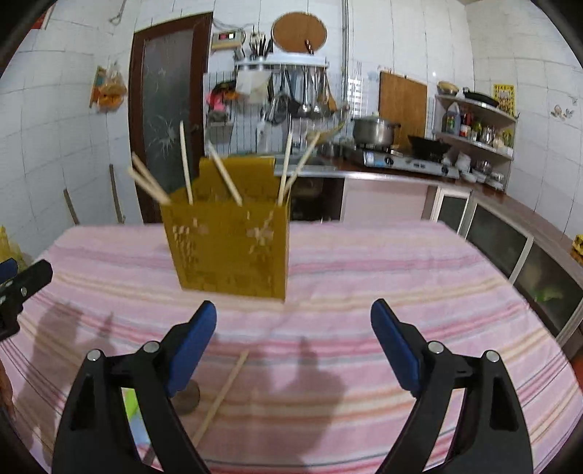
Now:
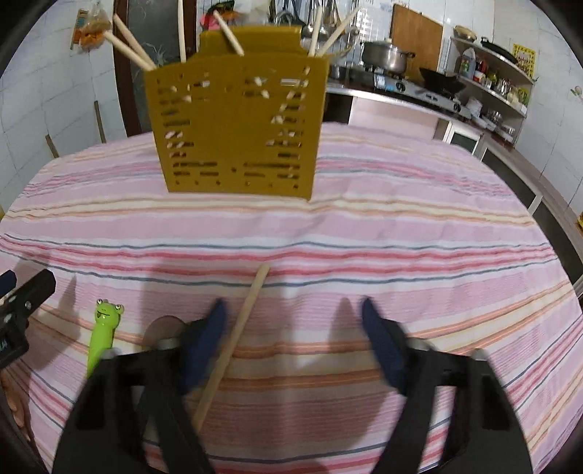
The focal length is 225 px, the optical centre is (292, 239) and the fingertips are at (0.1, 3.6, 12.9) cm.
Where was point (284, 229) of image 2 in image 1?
[262, 326]
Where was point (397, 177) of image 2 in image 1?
[359, 273]
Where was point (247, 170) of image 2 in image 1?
[237, 281]
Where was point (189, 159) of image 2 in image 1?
[196, 269]
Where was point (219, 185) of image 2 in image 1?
[218, 289]
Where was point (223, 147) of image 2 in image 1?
[220, 264]
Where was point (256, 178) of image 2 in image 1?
[244, 286]
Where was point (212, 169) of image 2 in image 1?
[213, 279]
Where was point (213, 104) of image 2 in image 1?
[211, 235]
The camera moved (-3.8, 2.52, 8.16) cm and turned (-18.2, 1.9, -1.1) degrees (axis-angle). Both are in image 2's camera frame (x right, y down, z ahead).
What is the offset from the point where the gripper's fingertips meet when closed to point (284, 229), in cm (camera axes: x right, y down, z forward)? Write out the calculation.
In image 1: (262, 326)
Lens distortion: too large to triangulate
Depth by eye ≈ 17.4 cm
Right of the camera = (x - centre x) · depth / focal length = (284 - 292) · 17.4 / 225 = -0.6 cm
Down from the camera = (y - centre y) · depth / focal length = (229 - 239) · 17.4 / 225 = -0.8 cm
Offset = (right, down, depth) - fingertips = (-0.6, -0.8, 17.4) - (0.1, 3.6, 12.9) = (-0.7, -4.4, 4.5) cm
Would closing now pinch that exact spot? no
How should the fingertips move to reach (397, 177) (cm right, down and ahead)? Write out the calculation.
In image 1: (359, 273)
Lens distortion: too large to triangulate
Depth by eye ≈ 24.2 cm
Right of the camera ≈ 12.6 cm
Down from the camera ≈ -7.4 cm
Offset = (right, down, depth) - fingertips = (12.6, -7.4, 24.2) - (0.1, 3.6, 12.9) = (12.5, -11.0, 11.3) cm
Would closing now pinch that exact spot? no
